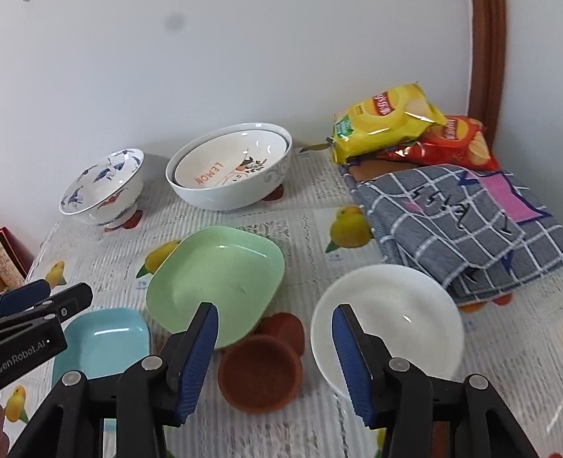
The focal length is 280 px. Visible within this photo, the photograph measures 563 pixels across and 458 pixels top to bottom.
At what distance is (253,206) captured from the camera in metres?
0.409

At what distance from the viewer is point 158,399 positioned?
0.201ft

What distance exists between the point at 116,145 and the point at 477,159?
2.104ft

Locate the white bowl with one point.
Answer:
[387,333]

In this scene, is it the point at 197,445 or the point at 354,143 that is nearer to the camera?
the point at 197,445

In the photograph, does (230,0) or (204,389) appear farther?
(230,0)

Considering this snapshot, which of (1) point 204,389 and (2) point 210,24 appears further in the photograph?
(2) point 210,24

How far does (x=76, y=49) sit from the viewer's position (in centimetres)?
33.1

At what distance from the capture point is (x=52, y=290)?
0.345 metres

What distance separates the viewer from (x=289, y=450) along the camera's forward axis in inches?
7.07

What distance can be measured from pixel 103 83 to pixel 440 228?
0.583 meters

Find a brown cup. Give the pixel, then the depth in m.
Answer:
(259, 379), 0.213 m

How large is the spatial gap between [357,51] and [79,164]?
605mm

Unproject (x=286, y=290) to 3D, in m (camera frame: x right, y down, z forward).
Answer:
(0.006, 0.066, 0.297)

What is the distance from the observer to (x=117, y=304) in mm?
313

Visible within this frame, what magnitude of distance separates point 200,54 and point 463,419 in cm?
52.4

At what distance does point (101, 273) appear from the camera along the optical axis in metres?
0.356

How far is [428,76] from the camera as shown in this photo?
448mm

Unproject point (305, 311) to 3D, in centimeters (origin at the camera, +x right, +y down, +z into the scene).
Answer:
(2.4, 8.3, 27.6)
